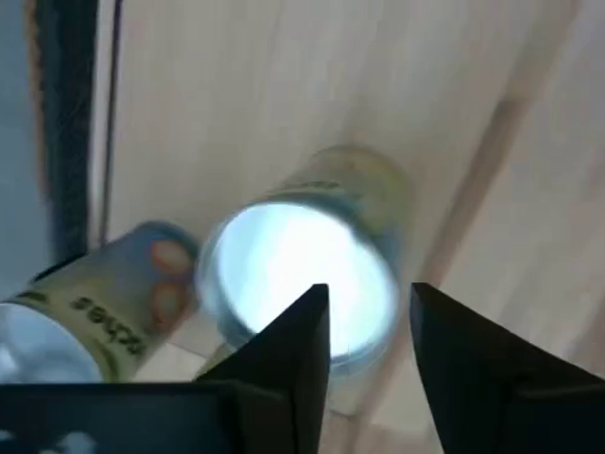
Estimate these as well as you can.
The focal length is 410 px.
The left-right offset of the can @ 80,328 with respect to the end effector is 117 mm left.
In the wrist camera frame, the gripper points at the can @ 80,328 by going down.
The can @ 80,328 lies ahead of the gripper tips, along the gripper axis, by 50 mm.
